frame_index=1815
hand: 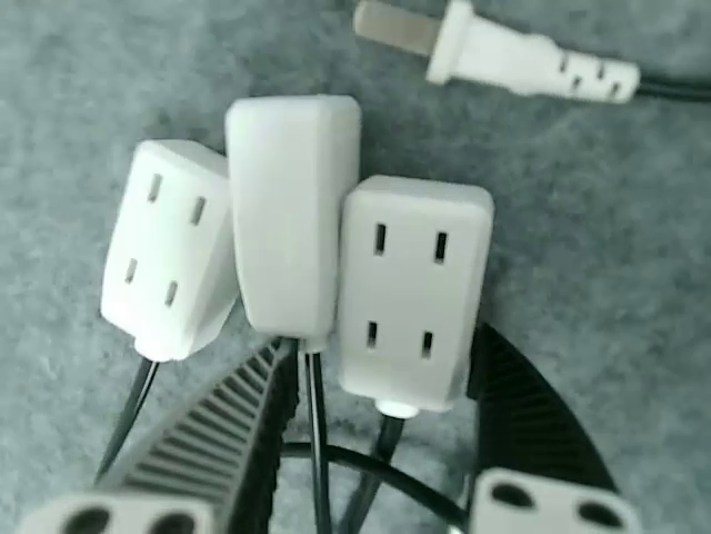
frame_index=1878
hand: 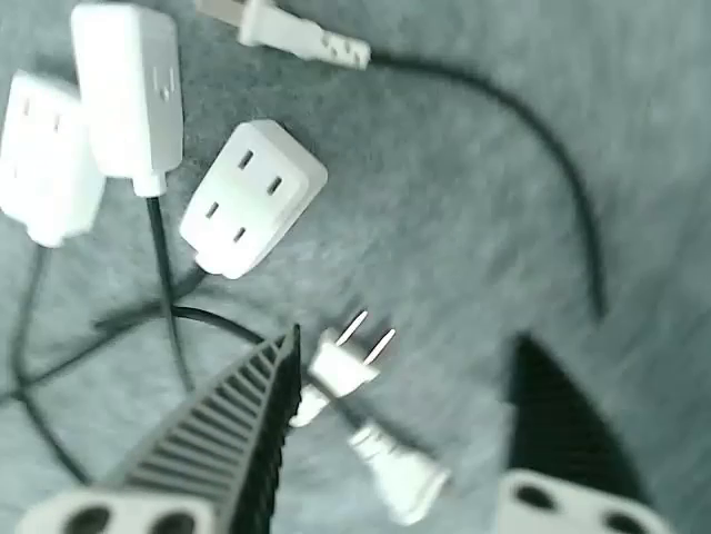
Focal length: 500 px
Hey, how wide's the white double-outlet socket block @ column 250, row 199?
1.2 inches.
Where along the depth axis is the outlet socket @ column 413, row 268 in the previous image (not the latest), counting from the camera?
4.6 inches.
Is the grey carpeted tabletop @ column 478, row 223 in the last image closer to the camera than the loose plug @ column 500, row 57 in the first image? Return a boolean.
False
